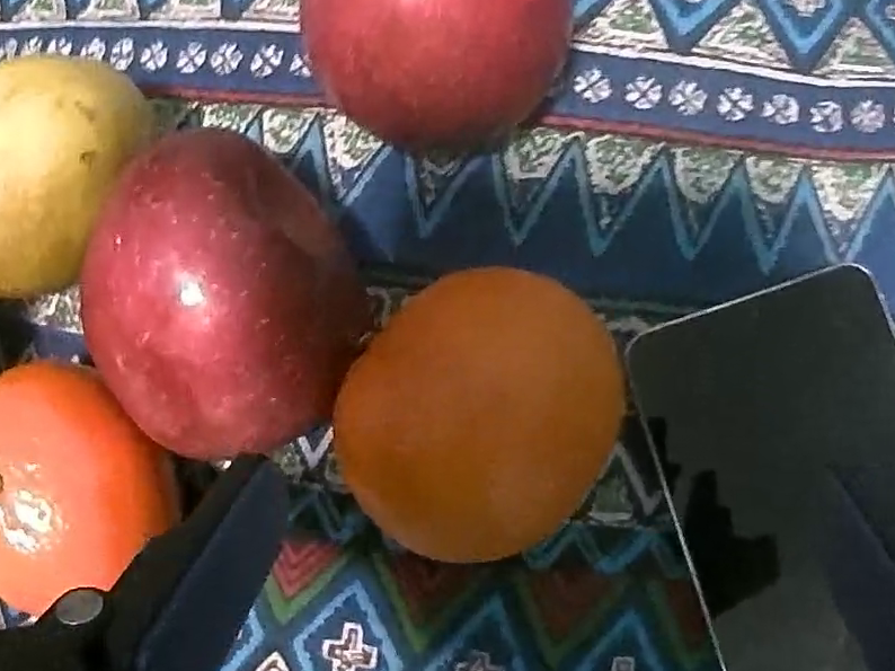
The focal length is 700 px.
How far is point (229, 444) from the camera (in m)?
0.133
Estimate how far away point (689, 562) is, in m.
0.160
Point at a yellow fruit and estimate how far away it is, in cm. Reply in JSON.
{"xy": [19, 168], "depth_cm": 12.8}
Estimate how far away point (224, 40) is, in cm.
19.8
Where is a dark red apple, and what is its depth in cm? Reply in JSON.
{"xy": [220, 290], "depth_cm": 12.0}
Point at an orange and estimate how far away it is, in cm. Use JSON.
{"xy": [483, 413], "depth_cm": 12.2}
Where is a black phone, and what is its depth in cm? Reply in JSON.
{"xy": [796, 458], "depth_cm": 16.7}
